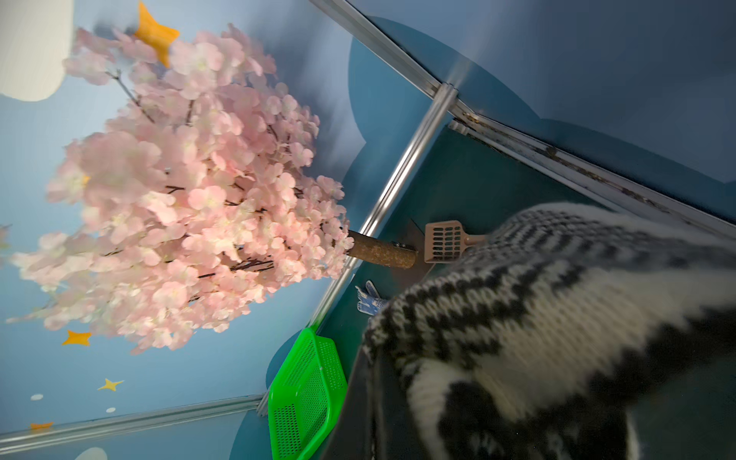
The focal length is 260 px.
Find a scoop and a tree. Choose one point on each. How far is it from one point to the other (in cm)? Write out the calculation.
Scoop: at (444, 240), depth ≈ 59.2 cm
Tree: at (179, 199), depth ≈ 31.6 cm
Gap across the image ≈ 41.3 cm
Depth gap = 59.2 − 31.6 = 27.6 cm
Total distance = √(gap across the image² + depth gap²) = √(41.3² + 27.6²) = 49.7 cm
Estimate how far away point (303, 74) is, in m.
0.52
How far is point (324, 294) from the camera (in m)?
0.88
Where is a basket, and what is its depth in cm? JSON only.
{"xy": [307, 398], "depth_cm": 90.9}
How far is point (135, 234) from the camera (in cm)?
32.9
